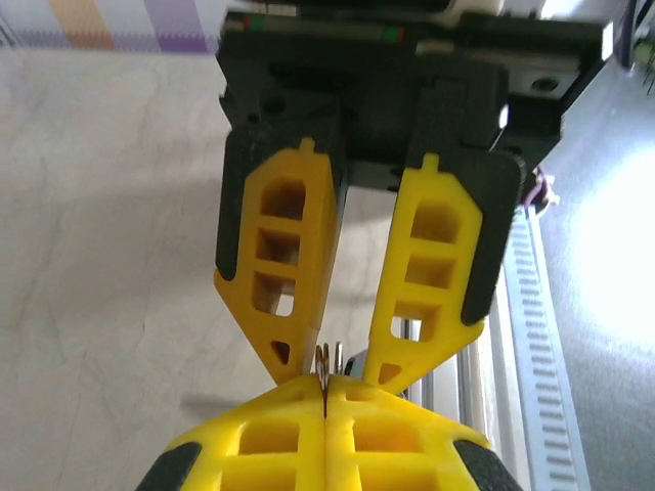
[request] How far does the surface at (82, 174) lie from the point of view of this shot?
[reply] Roughly 487 mm.
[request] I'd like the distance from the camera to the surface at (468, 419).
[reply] It's 317 mm away.
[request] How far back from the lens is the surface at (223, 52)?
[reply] 101 mm or so.
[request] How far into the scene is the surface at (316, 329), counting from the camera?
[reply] 107 mm or so.
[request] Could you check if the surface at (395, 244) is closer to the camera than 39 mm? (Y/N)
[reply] N
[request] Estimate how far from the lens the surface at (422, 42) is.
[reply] It's 99 mm away.
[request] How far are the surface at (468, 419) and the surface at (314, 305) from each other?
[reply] They're about 274 mm apart.
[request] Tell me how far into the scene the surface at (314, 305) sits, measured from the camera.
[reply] Around 103 mm.
